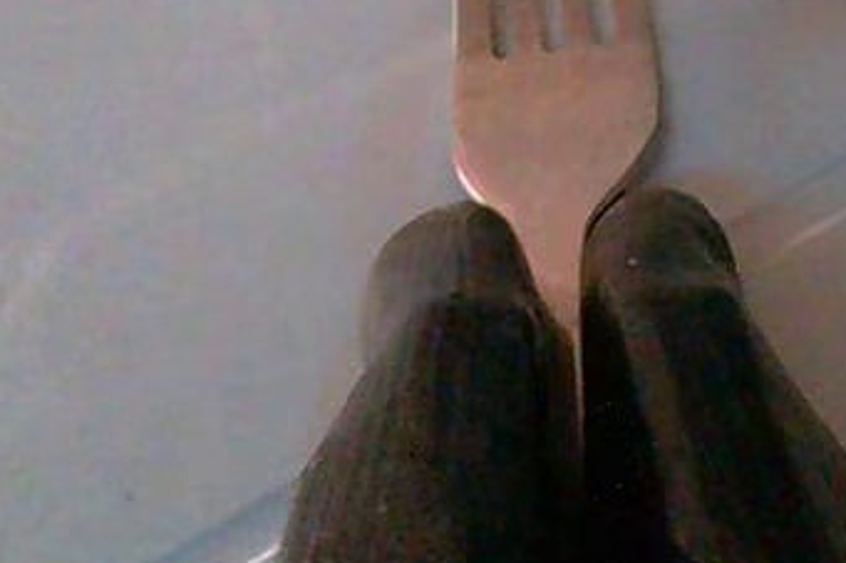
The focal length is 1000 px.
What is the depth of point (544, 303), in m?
0.10
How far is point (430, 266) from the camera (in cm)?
9.6
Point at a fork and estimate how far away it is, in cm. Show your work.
Location: (556, 110)
Opposite edges: (455, 73), (656, 69)
Span in pixels = √((656 - 455)² + (73 - 69)²) = 201 px
True span ≈ 2.3 cm
Depth = focal length × true span / span in pixels = 1000 × 2.3 / 201 = 11.4 cm
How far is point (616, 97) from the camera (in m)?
0.11
